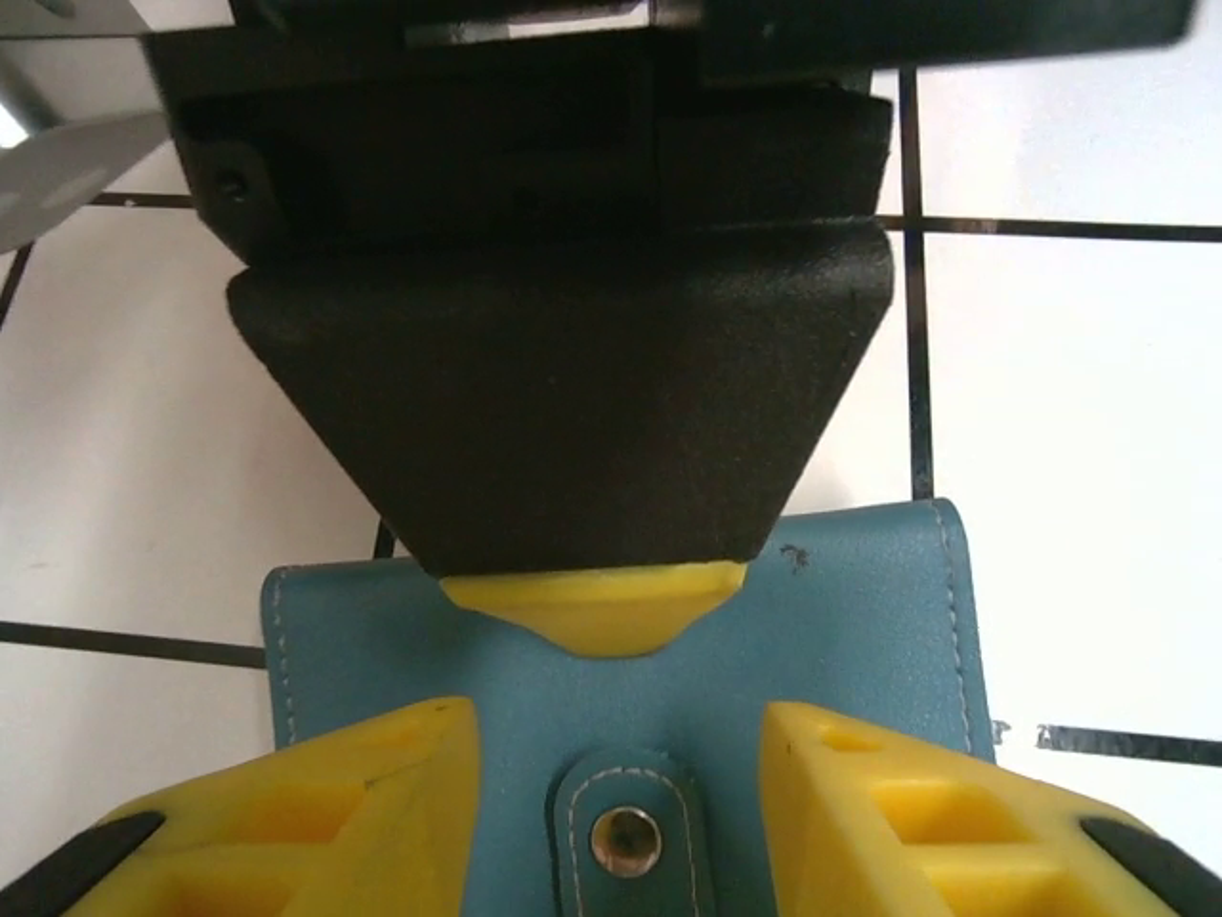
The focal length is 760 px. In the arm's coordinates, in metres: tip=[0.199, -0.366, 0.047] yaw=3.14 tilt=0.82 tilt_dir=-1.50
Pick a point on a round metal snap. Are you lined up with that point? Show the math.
Round metal snap: at (625, 839)
Spot straight below the gripper: (626, 739)
Error right in the picture ≈ 0.000 m
Error up in the picture ≈ -0.013 m
Picture right, in the arm's axes = (cos(yaw), sin(yaw)) = (cos(3.14), sin(3.14)) = (-1.000, 0.002)
Picture up, in the arm's axes = (-sin(yaw), cos(yaw)) = (-0.002, -1.000)
Move = error right × picture right + error up × picture up = 0.000 × (-1.000, 0.002) + (-0.013) × (-0.002, -1.000) = (0.000, 0.013) m
Target = tip + move = (0.199, -0.366) + (0.000, 0.013) = (0.199, -0.353) m
Length of the move = √(0.000² + 0.013²) = 0.013 m
Lined up (within 0.02 m)? 0.013 < 0.02, so yes
